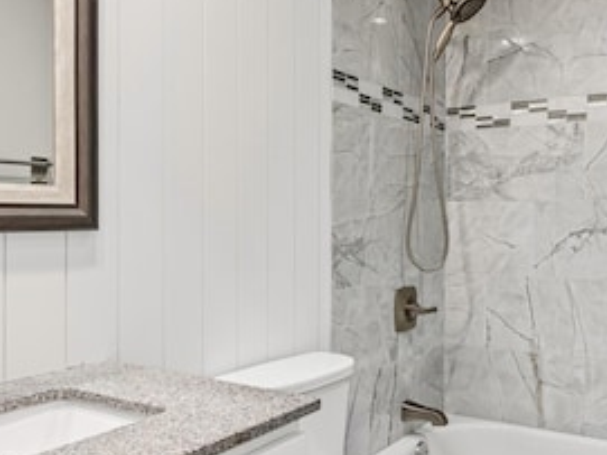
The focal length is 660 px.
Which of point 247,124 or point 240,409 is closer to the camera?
point 240,409

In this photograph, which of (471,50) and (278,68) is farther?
(471,50)

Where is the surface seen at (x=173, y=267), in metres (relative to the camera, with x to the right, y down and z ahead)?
(-0.29, 0.09, 1.61)

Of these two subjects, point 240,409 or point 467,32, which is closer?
point 240,409

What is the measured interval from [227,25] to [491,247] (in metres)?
1.46

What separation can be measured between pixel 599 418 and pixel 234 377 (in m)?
1.49

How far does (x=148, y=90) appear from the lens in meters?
1.54

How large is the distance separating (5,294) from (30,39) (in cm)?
48

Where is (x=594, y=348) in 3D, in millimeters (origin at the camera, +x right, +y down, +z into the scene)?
(1104, 459, 2398)

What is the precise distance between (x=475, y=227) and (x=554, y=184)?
0.37m

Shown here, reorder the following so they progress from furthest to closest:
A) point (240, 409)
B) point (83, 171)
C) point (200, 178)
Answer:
point (200, 178) → point (83, 171) → point (240, 409)

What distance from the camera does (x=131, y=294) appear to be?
4.98 feet

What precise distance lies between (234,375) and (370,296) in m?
0.73

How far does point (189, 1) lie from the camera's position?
5.36 feet

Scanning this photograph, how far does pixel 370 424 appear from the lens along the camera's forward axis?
2.31 metres

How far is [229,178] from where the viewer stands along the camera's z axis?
176 cm

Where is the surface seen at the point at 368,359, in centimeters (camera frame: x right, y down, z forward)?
(23, 46, 229)

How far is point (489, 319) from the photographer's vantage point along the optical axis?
2.66 meters

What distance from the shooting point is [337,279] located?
2146 mm

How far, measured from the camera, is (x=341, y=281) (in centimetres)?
217

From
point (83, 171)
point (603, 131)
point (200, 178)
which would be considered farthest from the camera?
point (603, 131)

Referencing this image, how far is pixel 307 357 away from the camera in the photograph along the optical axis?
1.90 m

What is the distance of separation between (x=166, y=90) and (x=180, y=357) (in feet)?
2.04
